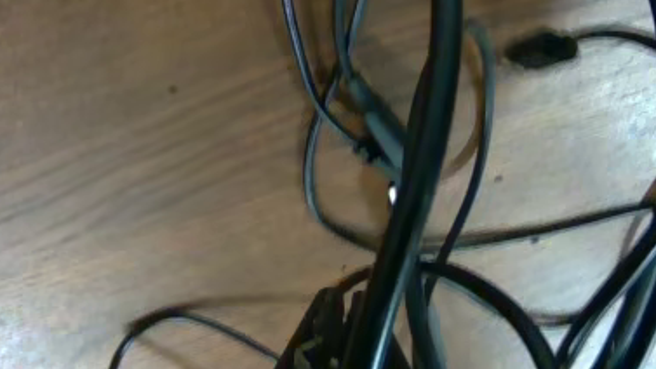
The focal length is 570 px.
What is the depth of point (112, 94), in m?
0.191
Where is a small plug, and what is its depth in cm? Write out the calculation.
Location: (543, 49)
Edge pixels: (508, 59), (574, 39)
Apparent size = sqrt((574 - 508)^2 + (59 - 39)^2) = 69 px
Physical size ≈ 2.8 cm
Distance = focal length * physical size / apparent size = 570 * 2.8 / 69 = 23.1 cm
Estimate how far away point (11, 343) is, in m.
0.216
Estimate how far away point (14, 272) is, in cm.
20.6
